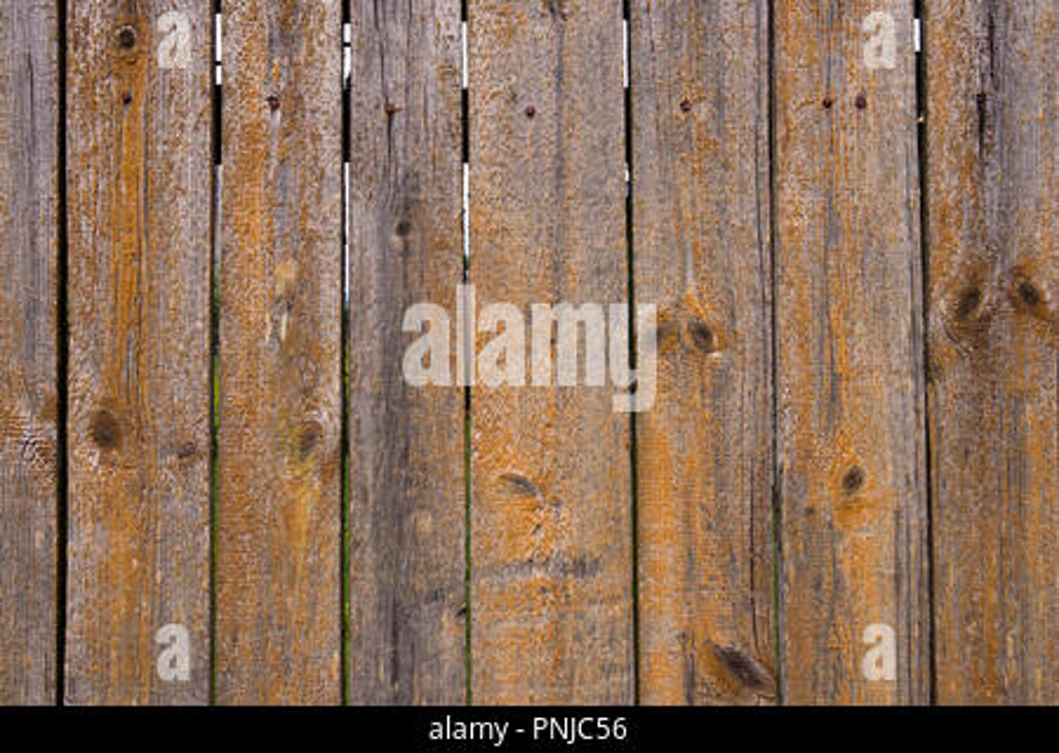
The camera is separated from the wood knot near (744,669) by 35 inches.
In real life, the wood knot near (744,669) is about 2 inches long.
